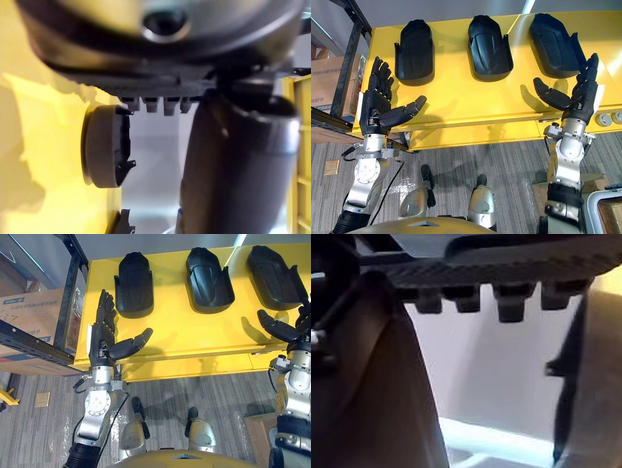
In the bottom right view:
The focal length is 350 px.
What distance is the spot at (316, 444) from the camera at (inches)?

2.1 in

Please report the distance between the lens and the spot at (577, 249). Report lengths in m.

0.070 m

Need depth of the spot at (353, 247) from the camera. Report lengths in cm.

6.8 cm

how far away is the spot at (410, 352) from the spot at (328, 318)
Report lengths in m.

0.022 m

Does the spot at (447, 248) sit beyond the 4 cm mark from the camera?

Yes

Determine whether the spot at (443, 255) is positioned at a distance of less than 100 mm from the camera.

Yes

